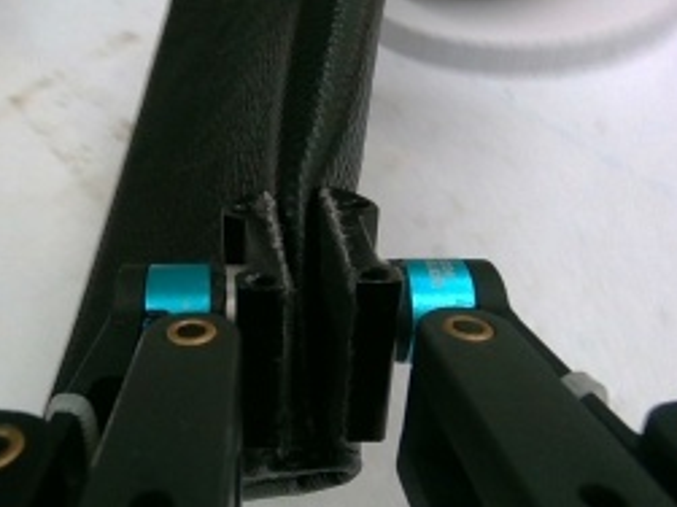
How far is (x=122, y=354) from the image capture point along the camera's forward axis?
7.8 centimetres

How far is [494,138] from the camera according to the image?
0.245 m

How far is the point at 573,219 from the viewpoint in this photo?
0.219 metres

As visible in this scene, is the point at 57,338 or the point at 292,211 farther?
the point at 57,338

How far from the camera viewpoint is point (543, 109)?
25.4 cm

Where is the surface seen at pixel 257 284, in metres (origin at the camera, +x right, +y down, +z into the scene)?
(-0.013, 0.005, 0.089)

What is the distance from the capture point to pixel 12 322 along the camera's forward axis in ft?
0.663

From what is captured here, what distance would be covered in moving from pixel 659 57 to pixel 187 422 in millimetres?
274

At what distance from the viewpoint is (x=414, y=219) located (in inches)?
8.76

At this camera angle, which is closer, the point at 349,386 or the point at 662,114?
the point at 349,386

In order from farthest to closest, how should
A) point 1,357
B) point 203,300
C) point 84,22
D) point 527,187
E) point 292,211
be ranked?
point 84,22
point 527,187
point 1,357
point 292,211
point 203,300

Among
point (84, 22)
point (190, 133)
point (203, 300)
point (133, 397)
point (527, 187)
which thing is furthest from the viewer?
point (84, 22)

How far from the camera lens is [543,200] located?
0.225 m

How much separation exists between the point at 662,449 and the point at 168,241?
123 millimetres

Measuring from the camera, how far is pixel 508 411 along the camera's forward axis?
6.5 centimetres

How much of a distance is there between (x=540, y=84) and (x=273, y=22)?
5.33 inches

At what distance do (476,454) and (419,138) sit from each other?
195 millimetres

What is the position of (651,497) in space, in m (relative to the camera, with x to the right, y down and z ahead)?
(0.027, 0.021, 0.055)

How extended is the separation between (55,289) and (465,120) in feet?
0.581

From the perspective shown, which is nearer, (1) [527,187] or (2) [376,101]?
(1) [527,187]

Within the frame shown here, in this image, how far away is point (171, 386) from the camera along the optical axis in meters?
0.064

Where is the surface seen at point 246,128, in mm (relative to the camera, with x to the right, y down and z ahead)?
(-25, -34, 159)
